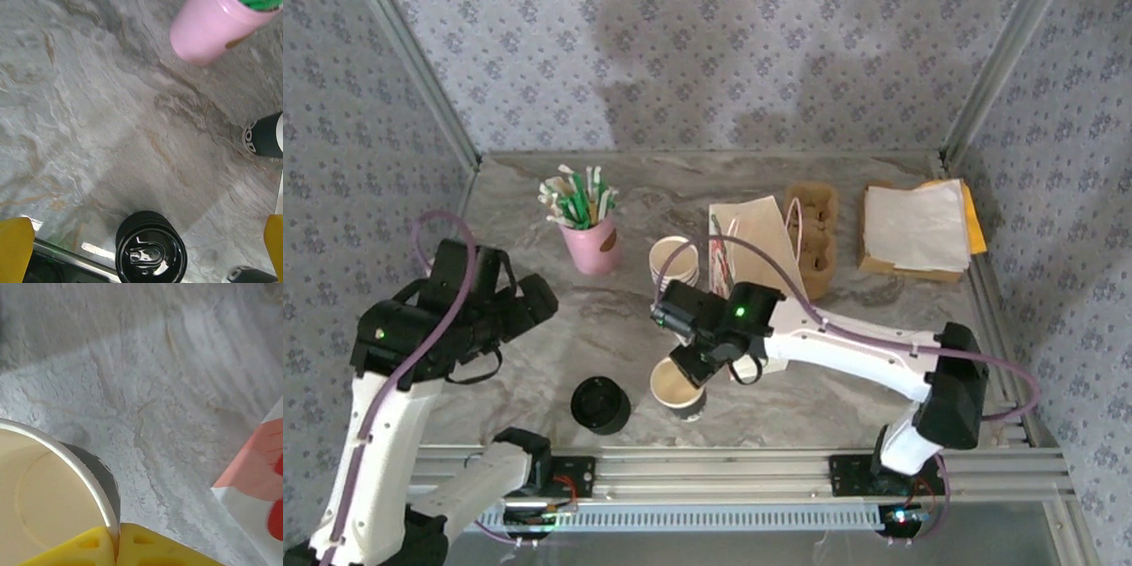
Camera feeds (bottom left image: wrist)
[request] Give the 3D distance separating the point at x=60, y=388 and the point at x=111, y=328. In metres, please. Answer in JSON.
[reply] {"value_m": 0.060}
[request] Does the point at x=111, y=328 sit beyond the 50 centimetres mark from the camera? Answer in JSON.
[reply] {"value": false}
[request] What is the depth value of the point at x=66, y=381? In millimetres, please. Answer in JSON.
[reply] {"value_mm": 240}
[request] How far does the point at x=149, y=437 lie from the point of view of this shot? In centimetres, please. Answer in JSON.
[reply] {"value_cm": 24.6}
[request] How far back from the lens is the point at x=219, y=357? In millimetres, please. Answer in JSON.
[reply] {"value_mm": 240}
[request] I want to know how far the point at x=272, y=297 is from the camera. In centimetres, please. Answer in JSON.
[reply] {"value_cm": 23.6}
